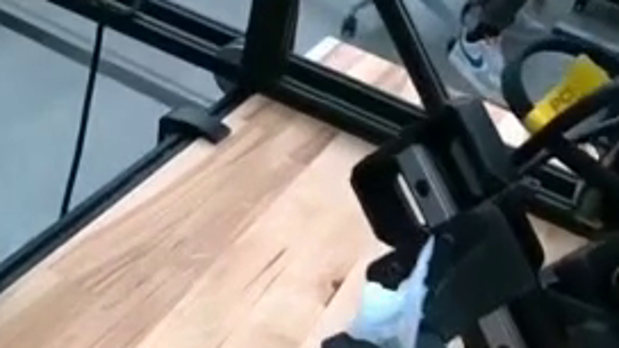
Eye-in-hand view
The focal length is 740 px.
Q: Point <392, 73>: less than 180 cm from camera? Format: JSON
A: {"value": true}
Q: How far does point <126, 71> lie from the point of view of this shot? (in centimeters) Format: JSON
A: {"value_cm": 218}
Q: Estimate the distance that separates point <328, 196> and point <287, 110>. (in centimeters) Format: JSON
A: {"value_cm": 14}
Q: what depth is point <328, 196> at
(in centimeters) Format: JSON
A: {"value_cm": 66}
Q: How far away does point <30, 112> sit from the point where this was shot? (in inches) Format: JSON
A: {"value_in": 77}
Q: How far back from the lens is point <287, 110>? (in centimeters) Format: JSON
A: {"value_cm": 77}
